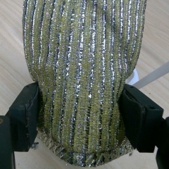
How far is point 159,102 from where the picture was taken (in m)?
0.22

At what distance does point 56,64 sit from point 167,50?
0.761 feet

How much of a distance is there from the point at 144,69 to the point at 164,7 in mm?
143

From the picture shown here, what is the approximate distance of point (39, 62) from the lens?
0.263 feet

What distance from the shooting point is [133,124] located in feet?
0.26

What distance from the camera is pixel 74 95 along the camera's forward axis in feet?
0.26

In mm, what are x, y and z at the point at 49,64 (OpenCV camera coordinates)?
(-18, -10, 78)

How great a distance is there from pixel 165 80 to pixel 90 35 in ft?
0.63

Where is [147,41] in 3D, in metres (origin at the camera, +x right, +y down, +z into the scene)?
(0.096, -0.067, 0.252)

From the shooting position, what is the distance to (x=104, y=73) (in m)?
0.08

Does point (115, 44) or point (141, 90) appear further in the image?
point (141, 90)

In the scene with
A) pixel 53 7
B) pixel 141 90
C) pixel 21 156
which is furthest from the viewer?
pixel 141 90

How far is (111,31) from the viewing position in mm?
78

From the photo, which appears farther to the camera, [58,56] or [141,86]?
[141,86]

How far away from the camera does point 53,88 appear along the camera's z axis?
0.08 meters

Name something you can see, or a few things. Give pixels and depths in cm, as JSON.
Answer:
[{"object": "yellow-green scrubbing sponge", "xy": [81, 70], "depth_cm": 7.7}]

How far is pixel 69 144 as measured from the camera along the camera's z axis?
3.18 inches

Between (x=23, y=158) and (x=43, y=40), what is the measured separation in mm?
127
